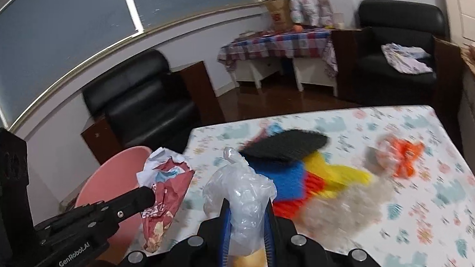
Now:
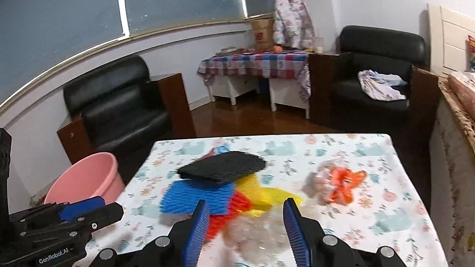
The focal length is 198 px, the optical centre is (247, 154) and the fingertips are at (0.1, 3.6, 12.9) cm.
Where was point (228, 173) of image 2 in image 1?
[293, 153]
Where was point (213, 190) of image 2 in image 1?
[282, 172]
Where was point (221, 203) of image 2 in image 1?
[293, 184]
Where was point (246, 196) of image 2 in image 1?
[318, 175]
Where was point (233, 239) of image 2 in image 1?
[307, 224]
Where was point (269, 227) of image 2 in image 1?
[347, 207]
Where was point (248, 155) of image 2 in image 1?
[307, 132]
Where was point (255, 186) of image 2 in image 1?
[322, 165]
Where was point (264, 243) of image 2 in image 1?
[343, 224]
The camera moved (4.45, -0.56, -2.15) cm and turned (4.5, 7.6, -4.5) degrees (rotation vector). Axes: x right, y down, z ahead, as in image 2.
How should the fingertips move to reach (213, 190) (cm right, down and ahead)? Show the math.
Match in image 1: (282, 172)
Lens distortion: small
Without the rotation = (282, 172) rotated by (-4.5, -7.6, 4.5) degrees = (254, 189)
Disparity in x = 254 - 213 = 41 px
Pixels from centre = 254 - 247 = 7 px
Depth = (focal length * move right - pixels from centre * move ahead) / disparity = (198 * 4.45 - 7 * (-2.15)) / 41 = (881.1 - (-15.05)) / 41 = 896.15 / 41 = 21.9 cm
Right of the camera = (x - centre x) * depth / focal length = (213 - 247) * 21.9 / 198 = -3.8 cm
Down from the camera = (y - centre y) * depth / focal length = (190 - 154) * 21.9 / 198 = 4.0 cm
From the fingertips = (right, down, depth) - fingertips = (-3.8, 4.0, 21.9) - (0.1, 3.6, 12.9) = (-3.9, 0.4, 9.0) cm
Between the fingers? no
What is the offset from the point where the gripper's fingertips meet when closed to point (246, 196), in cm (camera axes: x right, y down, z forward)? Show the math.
Match in image 1: (318, 175)
Lens distortion: small
Without the rotation = (318, 175) rotated by (-4.5, -7.6, 4.5) degrees = (288, 194)
Disparity in x = 288 - 246 = 42 px
Pixels from centre = 288 - 247 = 41 px
Depth = (focal length * move right - pixels from centre * move ahead) / disparity = (198 * 4.45 - 41 * (-2.15)) / 42 = (881.1 - (-88.15)) / 42 = 969.25 / 42 = 23.1 cm
Right of the camera = (x - centre x) * depth / focal length = (246 - 247) * 23.1 / 198 = -0.1 cm
Down from the camera = (y - centre y) * depth / focal length = (196 - 154) * 23.1 / 198 = 4.9 cm
From the fingertips = (right, down, depth) - fingertips = (-0.1, 4.9, 23.1) - (0.1, 3.6, 12.9) = (-0.2, 1.3, 10.2) cm
Between the fingers? no
